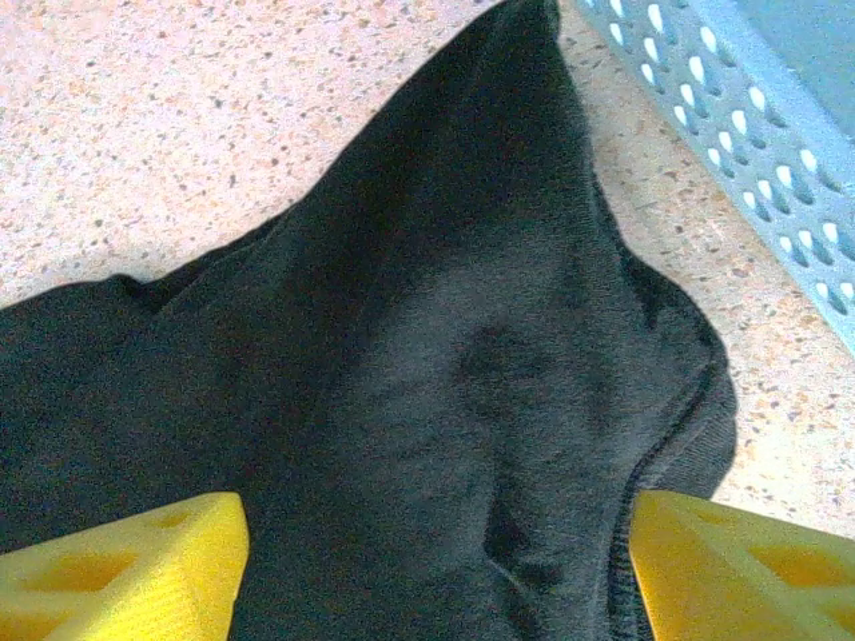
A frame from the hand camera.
left/right distance from the fingertips to the shirt at column 454, row 361
(in cm) Count right as positive.
+0.5

Approach-axis distance from fingertips to the shirt at column 454, row 361, please. (in cm)
5.9

